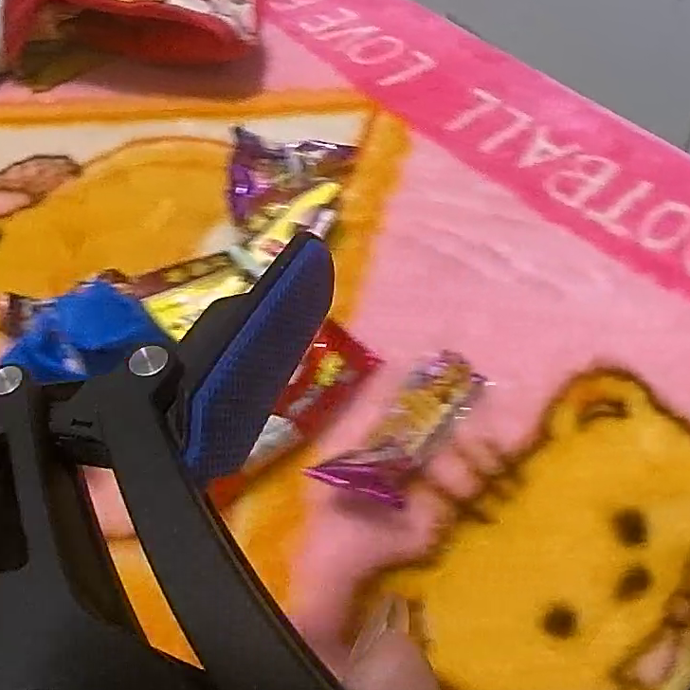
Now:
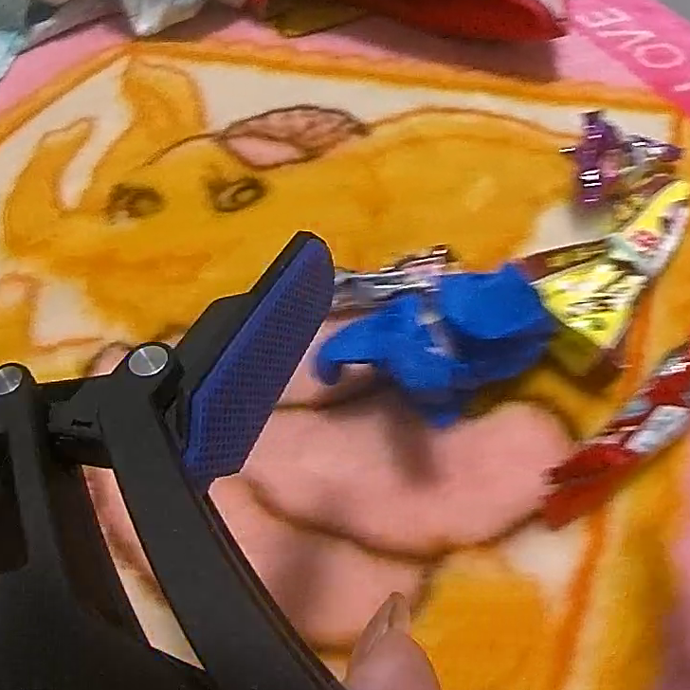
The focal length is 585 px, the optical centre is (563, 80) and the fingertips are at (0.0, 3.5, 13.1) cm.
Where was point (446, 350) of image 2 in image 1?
[76, 364]
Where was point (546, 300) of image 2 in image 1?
[156, 313]
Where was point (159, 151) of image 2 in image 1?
out of view
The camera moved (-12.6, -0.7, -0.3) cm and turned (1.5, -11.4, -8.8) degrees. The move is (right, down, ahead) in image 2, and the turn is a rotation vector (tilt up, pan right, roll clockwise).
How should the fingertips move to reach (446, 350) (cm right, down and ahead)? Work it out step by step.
In image 1: (76, 364)
Lens distortion: too large to triangulate
Estimated depth ≈ 16.6 cm
Right of the camera ≈ -3.6 cm
Down from the camera ≈ 8.4 cm
Offset = (right, down, depth) - fingertips = (-3.6, 8.4, 16.6) - (0.0, 3.5, 13.1) = (-3.6, 4.9, 3.5) cm
If I closed now, would that point be between the fingertips? no
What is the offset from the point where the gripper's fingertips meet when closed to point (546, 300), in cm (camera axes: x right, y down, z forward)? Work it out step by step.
In image 1: (156, 313)
Lens distortion: too large to triangulate
Estimated depth ≈ 19.4 cm
Right of the camera ≈ -0.6 cm
Down from the camera ≈ 7.7 cm
Offset = (right, down, depth) - fingertips = (-0.6, 7.7, 19.4) - (0.0, 3.5, 13.1) = (-0.6, 4.2, 6.3) cm
If I closed now, would that point be between the fingertips? no
